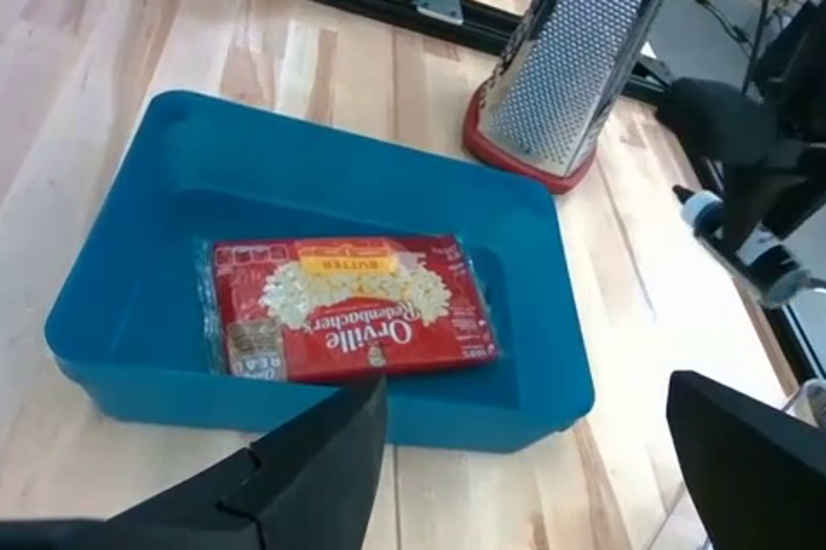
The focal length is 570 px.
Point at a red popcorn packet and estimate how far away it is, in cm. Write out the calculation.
Position in the image: (330, 309)
Endpoints: (206, 314), (482, 303)
Size in the image = sqrt((482 - 206)**2 + (314 - 303)**2) = 276 px
Real size ~ 16.6 cm
Depth = focal length * real size / size in the image = 570 * 16.6 / 276 = 34.3 cm
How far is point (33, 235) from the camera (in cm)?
31.0
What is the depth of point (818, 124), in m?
0.31
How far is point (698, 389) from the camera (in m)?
0.10
